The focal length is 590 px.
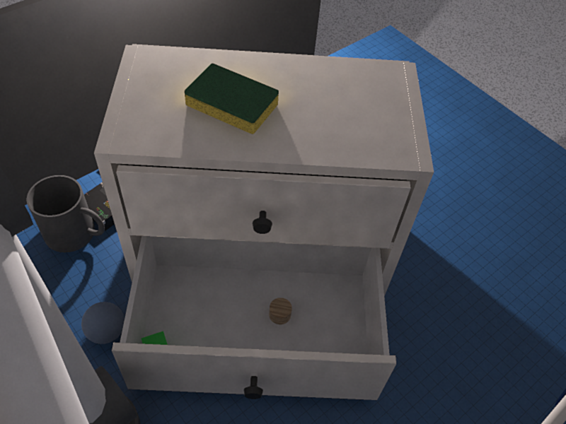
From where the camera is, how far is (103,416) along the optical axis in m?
0.771

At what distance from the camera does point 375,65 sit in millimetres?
887

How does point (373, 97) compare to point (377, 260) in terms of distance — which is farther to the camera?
point (377, 260)

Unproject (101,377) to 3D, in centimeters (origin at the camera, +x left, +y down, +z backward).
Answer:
(24.4, 22.2, -79.4)

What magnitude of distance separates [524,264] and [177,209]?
0.669 m

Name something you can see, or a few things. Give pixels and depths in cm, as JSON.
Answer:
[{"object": "sponge", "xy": [231, 97], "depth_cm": 78.8}, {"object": "ball", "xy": [102, 322], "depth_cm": 91.8}, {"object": "cylinder", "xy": [280, 311], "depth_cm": 96.7}, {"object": "mug", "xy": [66, 225], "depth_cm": 100.4}]

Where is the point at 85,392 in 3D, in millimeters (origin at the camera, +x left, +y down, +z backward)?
(243, 222, -725)

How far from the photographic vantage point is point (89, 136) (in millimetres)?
1489

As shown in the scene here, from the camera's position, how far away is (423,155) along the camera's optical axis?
2.561 feet

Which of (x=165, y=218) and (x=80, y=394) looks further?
(x=165, y=218)

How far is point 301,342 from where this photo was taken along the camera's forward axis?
3.157 ft

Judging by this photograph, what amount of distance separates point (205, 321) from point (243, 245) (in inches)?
5.51

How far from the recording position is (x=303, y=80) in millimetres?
858

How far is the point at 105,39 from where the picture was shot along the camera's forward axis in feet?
4.356

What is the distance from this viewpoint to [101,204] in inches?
43.12

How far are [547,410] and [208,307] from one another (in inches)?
22.42

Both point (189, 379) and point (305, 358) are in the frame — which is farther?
point (189, 379)

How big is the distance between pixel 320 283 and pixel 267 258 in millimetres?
106
